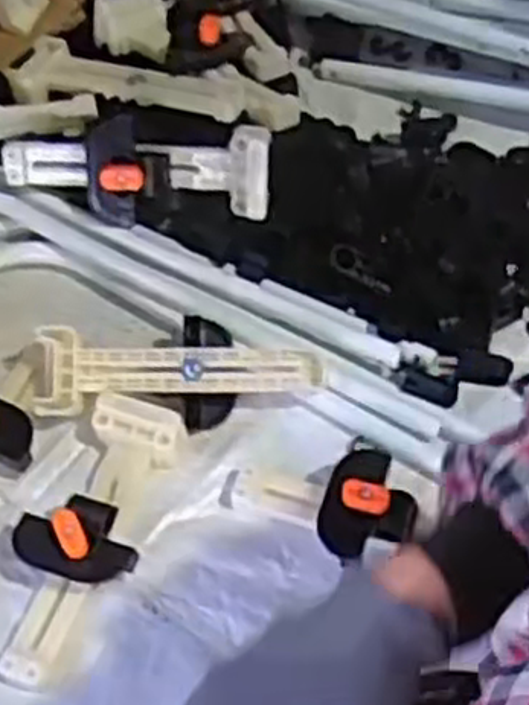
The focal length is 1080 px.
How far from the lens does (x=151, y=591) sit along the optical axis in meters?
0.702

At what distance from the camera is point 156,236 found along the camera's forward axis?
83.2cm

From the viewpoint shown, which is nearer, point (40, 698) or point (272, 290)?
point (40, 698)

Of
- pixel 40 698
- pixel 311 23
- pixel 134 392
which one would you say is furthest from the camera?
pixel 311 23

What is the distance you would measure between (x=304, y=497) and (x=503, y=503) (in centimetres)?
34.9

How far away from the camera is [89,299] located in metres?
0.841

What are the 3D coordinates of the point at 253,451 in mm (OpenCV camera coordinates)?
(-7, 70, 755)

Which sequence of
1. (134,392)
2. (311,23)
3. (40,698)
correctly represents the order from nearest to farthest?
(40,698) < (134,392) < (311,23)

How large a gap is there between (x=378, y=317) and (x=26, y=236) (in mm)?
284

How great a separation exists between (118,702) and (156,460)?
0.166 meters

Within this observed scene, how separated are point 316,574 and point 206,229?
11.16 inches

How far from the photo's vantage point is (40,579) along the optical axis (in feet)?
2.327

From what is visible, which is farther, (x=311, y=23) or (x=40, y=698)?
(x=311, y=23)

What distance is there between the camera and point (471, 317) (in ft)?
2.574

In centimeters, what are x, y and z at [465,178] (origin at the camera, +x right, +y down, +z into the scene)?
(16.1, -13.8, 86.1)

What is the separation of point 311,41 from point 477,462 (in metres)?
0.653

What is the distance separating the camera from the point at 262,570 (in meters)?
0.701

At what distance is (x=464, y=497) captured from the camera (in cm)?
42.0

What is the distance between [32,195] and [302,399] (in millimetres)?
273

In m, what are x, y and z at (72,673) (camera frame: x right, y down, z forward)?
(-0.119, 0.200, 0.668)

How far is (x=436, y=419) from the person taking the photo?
747 mm

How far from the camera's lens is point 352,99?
94.3 cm
